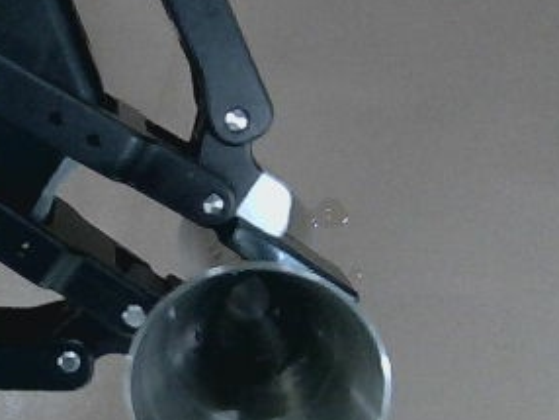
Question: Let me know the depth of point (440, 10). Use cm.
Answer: Somewhere near 38.4 cm.

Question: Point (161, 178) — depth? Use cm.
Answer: 19.1 cm or so.

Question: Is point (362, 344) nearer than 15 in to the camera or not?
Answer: yes

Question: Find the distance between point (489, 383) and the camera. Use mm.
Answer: I'd estimate 401 mm.

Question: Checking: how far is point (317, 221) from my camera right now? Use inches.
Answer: Roughly 15.6 in from the viewpoint.

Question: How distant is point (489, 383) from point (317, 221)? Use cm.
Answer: Looks like 10.3 cm.

